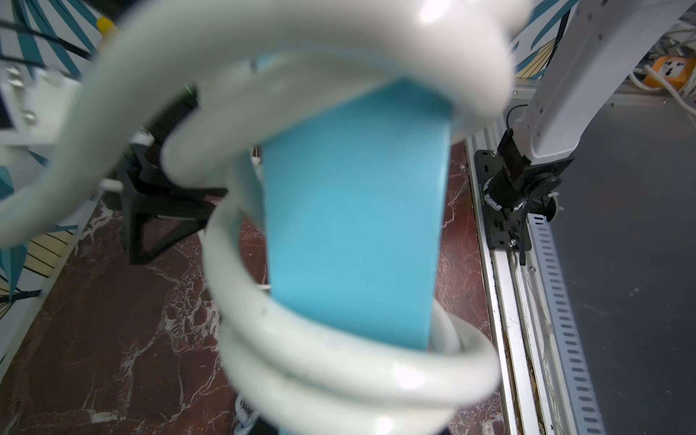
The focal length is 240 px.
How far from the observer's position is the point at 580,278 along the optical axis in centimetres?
41.2

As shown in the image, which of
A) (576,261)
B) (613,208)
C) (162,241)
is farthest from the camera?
(613,208)

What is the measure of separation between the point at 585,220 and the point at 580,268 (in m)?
0.097

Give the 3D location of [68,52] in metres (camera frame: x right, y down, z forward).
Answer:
(-0.494, -0.271, 0.430)

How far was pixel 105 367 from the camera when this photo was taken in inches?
13.82

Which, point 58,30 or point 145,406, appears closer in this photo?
point 145,406

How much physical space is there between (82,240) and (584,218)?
35.86 inches

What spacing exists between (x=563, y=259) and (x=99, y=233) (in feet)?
2.691

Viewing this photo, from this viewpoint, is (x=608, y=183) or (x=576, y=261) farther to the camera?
(x=608, y=183)

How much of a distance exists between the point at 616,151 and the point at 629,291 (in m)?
0.292

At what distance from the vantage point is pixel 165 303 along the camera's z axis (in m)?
0.387

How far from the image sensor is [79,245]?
42.3 centimetres

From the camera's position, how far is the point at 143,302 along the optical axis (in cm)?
38.6

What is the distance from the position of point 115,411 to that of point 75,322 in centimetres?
14.5

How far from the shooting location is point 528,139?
31.2cm

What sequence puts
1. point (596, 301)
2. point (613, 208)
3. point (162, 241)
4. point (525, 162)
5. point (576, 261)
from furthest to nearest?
1. point (613, 208)
2. point (576, 261)
3. point (596, 301)
4. point (525, 162)
5. point (162, 241)

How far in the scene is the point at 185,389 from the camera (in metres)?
0.342

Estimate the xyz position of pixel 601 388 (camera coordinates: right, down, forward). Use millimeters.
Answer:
(366, 232, 350)

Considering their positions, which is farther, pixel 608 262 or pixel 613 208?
pixel 613 208

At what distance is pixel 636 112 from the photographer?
0.560 metres

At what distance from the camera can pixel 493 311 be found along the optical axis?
0.392m

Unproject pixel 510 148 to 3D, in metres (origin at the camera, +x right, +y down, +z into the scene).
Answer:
(0.238, -0.092, 0.354)

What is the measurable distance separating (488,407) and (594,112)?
1.215ft
